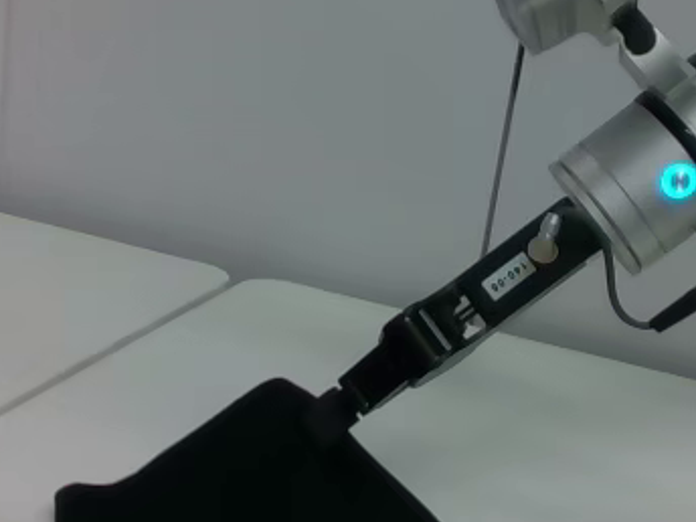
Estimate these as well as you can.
The point at [482, 476] or the pale wall at [183, 15]: which one is nearer the camera?
The point at [482, 476] is closest.
Tell me the distance from the viewpoint to the point at [148, 239]. Give it in centimeters.
91.4 cm or so.
distance from camera to the point at [144, 282] in centimeters?
The camera is 81.3 cm from the point at [144, 282].
What's the depth of the point at [421, 411] in this frame in centimeters?
67.3 cm, roughly.
Is the point at [417, 262] located more distant from the camera compared to the point at [318, 387]? True or false?
True.
Depth estimate for the point at [274, 284], please. Give it in centimeters.
Somewhere near 85.7 cm.
Calculate the distance from the point at [144, 282] to the point at [421, 411]. Give it in centimeters.
Looks like 23.4 cm.
What's the 3D distance the pale wall at [183, 15] to the point at [274, 284] in centimeters?
20.1 cm
